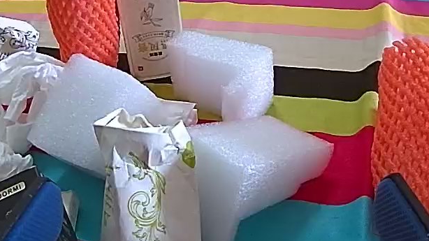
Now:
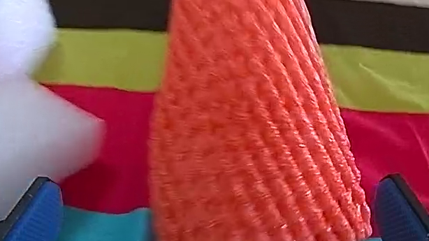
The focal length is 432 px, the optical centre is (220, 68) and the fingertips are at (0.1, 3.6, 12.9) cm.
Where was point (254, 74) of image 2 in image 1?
out of view
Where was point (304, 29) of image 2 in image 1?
out of view
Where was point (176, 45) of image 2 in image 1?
[384, 99]
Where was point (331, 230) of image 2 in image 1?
out of view
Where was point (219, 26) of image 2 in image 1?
[414, 86]
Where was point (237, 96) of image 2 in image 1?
[428, 129]
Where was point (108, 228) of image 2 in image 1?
[335, 214]
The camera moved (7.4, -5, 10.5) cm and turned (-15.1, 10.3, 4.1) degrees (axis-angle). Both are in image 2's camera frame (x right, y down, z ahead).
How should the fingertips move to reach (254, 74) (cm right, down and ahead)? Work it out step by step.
Same point in image 1: out of view, so can't triangulate
Depth by eye ≈ 14.6 cm
Right of the camera = (x - centre x) · depth / focal length = (254 - 220) · 14.6 / 432 = 1.1 cm
Down from the camera = (y - centre y) · depth / focal length = (74 - 68) · 14.6 / 432 = 0.2 cm
From the fingertips = (right, down, depth) - fingertips = (1.1, 0.2, 14.6) - (0.1, 3.6, 12.9) = (1.0, -3.4, 1.7) cm
Between the fingers? no
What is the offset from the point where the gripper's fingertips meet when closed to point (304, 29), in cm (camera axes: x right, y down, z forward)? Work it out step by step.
Same point in image 1: out of view, so can't triangulate
Depth by eye ≈ 15.8 cm
Right of the camera = (x - centre x) · depth / focal length = (304 - 220) · 15.8 / 432 = 3.1 cm
Down from the camera = (y - centre y) · depth / focal length = (29 - 68) · 15.8 / 432 = -1.4 cm
From the fingertips = (right, down, depth) - fingertips = (3.1, -1.4, 15.8) - (0.1, 3.6, 12.9) = (3.0, -5.0, 2.9) cm
Between the fingers? no
